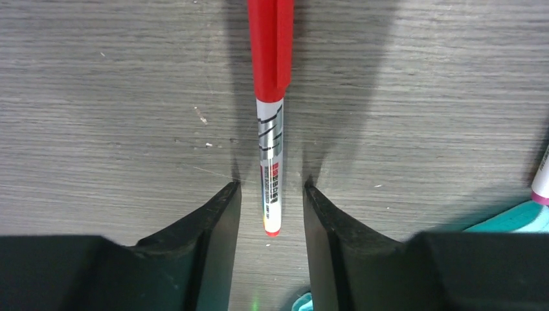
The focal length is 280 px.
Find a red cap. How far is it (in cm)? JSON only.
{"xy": [269, 12], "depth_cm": 7.6}
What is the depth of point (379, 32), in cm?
8.8
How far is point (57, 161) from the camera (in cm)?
15.0
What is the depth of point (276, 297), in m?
0.286
